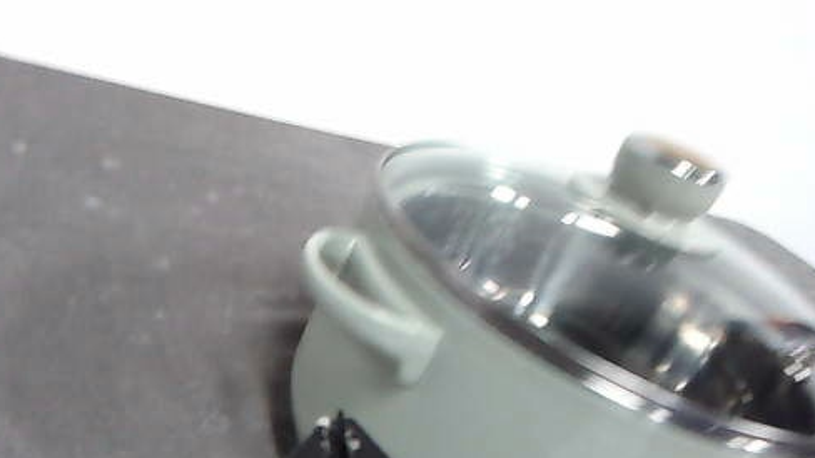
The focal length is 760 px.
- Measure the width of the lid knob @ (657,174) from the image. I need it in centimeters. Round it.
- 4 cm, roughly.
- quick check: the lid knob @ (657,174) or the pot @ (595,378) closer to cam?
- Pretty sure it's the pot.
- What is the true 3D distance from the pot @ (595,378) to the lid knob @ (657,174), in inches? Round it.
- It comes to 4 in.
